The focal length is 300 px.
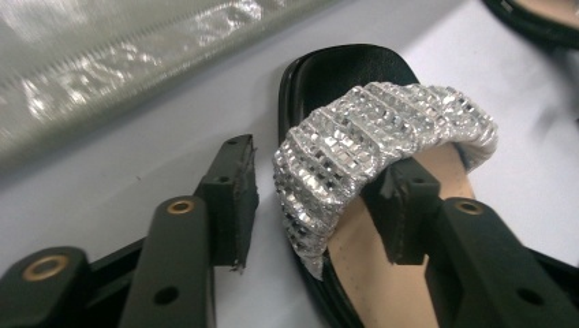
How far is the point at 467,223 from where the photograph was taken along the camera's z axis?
64mm

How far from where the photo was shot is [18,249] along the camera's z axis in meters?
0.085

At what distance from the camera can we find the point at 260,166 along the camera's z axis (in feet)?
0.394

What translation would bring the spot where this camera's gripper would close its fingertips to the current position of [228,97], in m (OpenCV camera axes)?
(-0.036, -0.037, 0.016)

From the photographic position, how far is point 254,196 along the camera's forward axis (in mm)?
97

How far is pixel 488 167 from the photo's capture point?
163 millimetres

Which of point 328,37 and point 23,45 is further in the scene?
point 328,37

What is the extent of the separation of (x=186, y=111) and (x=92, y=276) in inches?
2.94

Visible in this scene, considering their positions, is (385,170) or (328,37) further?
(328,37)

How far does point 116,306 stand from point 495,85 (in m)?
0.238

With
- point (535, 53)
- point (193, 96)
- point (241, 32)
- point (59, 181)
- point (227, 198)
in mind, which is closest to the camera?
point (227, 198)

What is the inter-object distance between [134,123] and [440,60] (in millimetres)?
184

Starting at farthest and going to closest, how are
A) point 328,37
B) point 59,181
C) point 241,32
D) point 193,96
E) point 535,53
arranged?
point 535,53 > point 328,37 > point 241,32 > point 193,96 > point 59,181

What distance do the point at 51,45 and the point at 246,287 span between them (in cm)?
11.7

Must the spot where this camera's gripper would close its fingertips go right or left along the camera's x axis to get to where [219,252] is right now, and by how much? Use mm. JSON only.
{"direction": "left", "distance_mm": 28}

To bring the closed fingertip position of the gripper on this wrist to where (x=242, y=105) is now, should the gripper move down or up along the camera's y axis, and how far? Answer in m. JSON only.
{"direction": "up", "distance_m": 0.033}

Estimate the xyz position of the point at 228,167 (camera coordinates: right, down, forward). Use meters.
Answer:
(-0.017, 0.001, 0.082)

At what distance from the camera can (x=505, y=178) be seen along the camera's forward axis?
163 millimetres

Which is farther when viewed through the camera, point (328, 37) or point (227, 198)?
point (328, 37)

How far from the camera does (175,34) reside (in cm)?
13.3

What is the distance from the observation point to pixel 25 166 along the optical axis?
94 mm

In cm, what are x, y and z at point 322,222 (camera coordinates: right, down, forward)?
(0.9, 1.6, 8.3)

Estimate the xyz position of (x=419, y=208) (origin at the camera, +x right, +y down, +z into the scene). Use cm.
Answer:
(3.3, 1.1, 7.4)

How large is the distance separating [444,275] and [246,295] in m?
0.062

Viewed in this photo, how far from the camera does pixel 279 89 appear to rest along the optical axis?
139 millimetres

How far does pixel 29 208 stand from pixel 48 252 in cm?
4.5

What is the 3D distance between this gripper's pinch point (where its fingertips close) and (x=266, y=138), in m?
0.029
